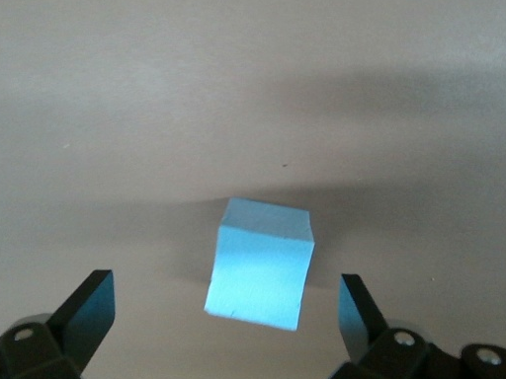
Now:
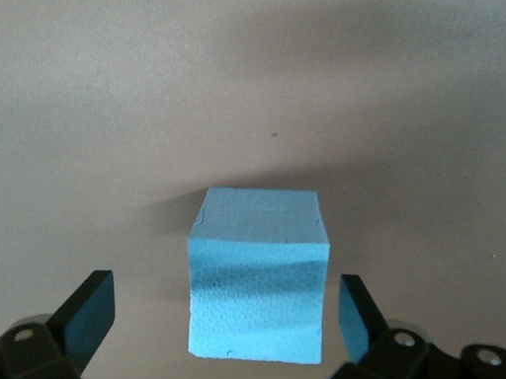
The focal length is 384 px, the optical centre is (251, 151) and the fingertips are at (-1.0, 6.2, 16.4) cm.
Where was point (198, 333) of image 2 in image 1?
[213, 295]
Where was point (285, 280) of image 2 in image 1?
[280, 264]
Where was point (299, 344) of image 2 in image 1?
[283, 312]
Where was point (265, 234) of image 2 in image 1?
[271, 231]
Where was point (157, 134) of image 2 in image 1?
[189, 154]
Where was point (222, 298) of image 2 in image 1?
[235, 271]
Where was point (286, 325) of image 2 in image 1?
[276, 296]
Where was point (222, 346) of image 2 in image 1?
[229, 307]
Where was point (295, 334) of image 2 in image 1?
[281, 303]
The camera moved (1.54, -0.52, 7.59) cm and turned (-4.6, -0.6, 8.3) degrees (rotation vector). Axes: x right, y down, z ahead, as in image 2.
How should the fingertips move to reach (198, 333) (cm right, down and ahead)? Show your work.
Match in image 1: (213, 295)
Lens distortion: small
Corrected for the turn = (213, 295) rotated by (4.6, 0.6, -8.3) degrees = (236, 264)
Parallax in y = 264 − 333 = -69 px
Pixels from centre = 264 − 151 = 113 px
Depth = (focal length × move down − pixels from centre × move ahead) ÷ parallax = (384 × (-0.52) − 113 × 7.59) ÷ (-69) = (-199.68 − 857.67) ÷ (-69) = -1057.35 ÷ (-69) = 15.3 cm
Right of the camera = (x − centre x) × depth ÷ focal length = (198 − 251) × 15.3 ÷ 384 = -2.1 cm
Down from the camera = (y − centre y) × depth ÷ focal length = (333 − 151) × 15.3 ÷ 384 = 7.3 cm
Offset = (right, down, depth) − fingertips = (-2.1, 7.3, 15.3) − (-1.0, 6.2, 16.4) = (-1.1, 1.1, -1.1) cm
Would closing now pinch that exact spot? maybe
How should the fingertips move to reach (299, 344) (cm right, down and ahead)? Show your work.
Match in image 1: (283, 312)
Lens distortion: small
Corrected for the turn = (283, 312) rotated by (4.6, 0.6, -8.3) degrees = (306, 271)
Parallax in y = 271 − 344 = -73 px
Pixels from centre = 271 − 151 = 120 px
Depth = (focal length × move down − pixels from centre × move ahead) ÷ parallax = (384 × (-0.52) − 120 × 7.59) ÷ (-73) = (-199.68 − 910.8) ÷ (-73) = -1110.48 ÷ (-73) = 15.2 cm
Right of the camera = (x − centre x) × depth ÷ focal length = (299 − 251) × 15.2 ÷ 384 = 1.9 cm
Down from the camera = (y − centre y) × depth ÷ focal length = (344 − 151) × 15.2 ÷ 384 = 7.6 cm
Offset = (right, down, depth) − fingertips = (1.9, 7.6, 15.2) − (-1.0, 6.2, 16.4) = (2.9, 1.4, -1.2) cm
Would closing now pinch that exact spot? maybe
